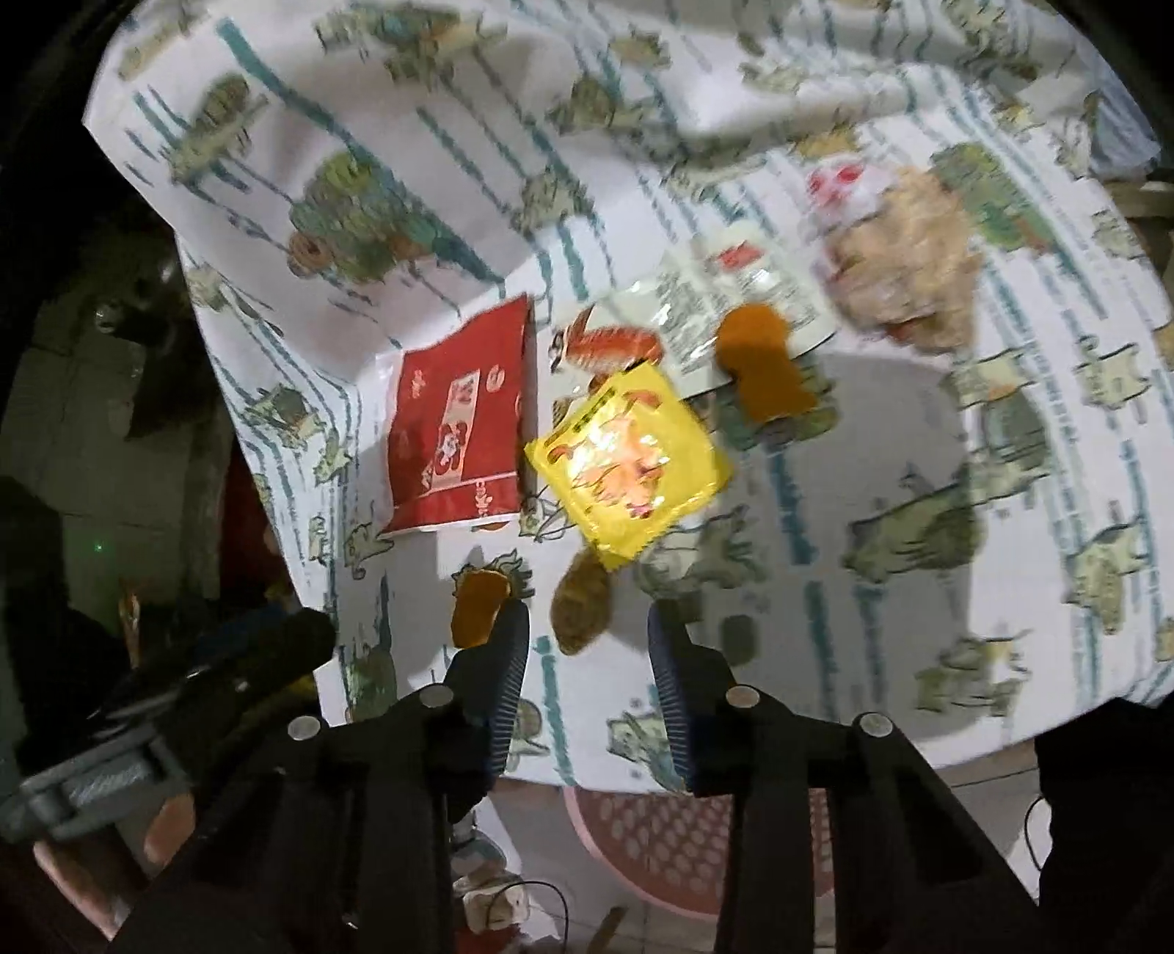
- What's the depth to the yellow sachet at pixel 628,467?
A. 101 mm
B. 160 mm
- B.
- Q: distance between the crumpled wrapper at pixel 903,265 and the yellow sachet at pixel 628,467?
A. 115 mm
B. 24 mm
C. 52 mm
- A.
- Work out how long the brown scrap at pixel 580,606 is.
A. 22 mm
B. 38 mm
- B.
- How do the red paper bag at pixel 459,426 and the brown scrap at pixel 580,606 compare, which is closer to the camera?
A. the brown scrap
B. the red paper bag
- A.
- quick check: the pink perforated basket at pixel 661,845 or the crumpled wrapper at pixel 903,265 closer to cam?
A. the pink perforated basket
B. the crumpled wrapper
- B.
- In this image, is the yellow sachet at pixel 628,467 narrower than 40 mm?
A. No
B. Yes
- A.
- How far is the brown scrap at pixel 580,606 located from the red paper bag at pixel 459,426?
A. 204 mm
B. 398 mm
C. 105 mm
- C.
